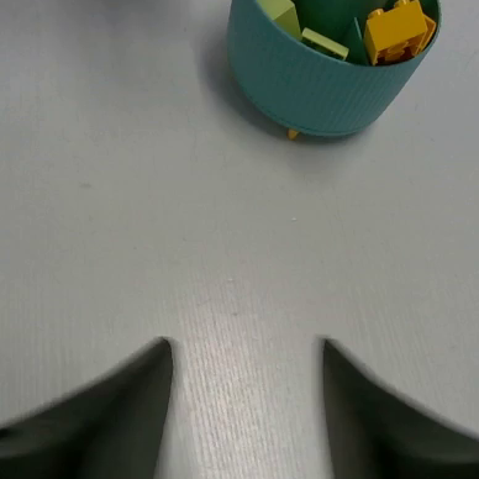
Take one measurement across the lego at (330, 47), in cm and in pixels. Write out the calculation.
Physical span ~ 3.3 cm
Edge pixels: (301, 33), (347, 56)
Span in the image = sqrt((347 - 301)**2 + (56 - 33)**2) = 51 px
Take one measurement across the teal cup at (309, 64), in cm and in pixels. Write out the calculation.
Physical span ~ 13.7 cm
Edge pixels: (230, 64), (417, 65)
Span in the image = sqrt((417 - 230)**2 + (65 - 64)**2) = 187 px
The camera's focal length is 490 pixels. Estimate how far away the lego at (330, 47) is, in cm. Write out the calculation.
Depth = focal length * physical span / span in the image = 490 * 3.3 / 51 = 31.7 cm
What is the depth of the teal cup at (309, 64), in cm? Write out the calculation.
Depth = focal length * physical span / span in the image = 490 * 13.7 / 187 = 35.9 cm
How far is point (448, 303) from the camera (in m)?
0.38
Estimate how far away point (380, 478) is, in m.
0.07
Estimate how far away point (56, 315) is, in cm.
30.5
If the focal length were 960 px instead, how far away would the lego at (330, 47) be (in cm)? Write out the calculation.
Depth = focal length * physical span / span in the image = 960 * 3.3 / 51 = 62.1 cm
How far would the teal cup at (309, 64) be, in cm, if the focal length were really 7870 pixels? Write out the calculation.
Depth = focal length * physical span / span in the image = 7870 * 13.7 / 187 = 576.6 cm
